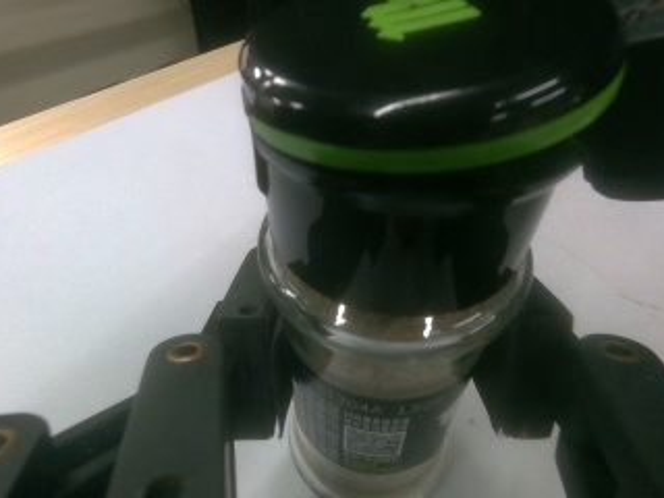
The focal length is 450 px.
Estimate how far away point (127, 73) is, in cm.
143.1
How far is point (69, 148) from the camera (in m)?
0.25
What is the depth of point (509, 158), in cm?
4.0
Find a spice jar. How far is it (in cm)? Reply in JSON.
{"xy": [422, 100], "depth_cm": 3.8}
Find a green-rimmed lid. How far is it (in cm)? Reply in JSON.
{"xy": [397, 86], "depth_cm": 4.0}
